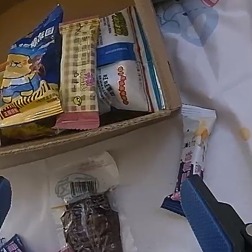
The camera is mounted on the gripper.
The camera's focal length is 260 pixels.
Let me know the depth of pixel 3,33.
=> 28.8 cm
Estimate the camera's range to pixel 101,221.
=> 20.9 cm
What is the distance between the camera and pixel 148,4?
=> 16.1 cm
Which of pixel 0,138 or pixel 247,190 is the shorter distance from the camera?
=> Pixel 247,190
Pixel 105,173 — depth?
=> 23.4 cm
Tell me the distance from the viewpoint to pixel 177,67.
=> 23.9 cm
